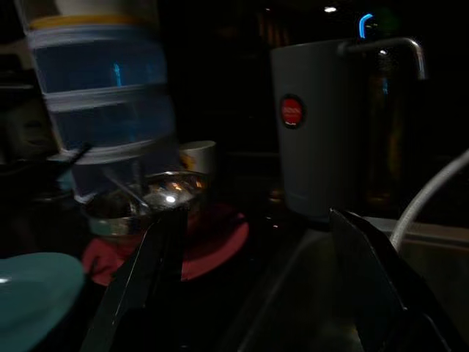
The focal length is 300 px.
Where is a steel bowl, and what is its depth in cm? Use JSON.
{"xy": [103, 212], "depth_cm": 39.1}
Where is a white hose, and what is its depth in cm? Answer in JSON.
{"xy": [450, 170], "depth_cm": 30.9}
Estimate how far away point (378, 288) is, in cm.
7.3
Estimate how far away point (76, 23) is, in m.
0.463
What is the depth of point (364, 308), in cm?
7.8
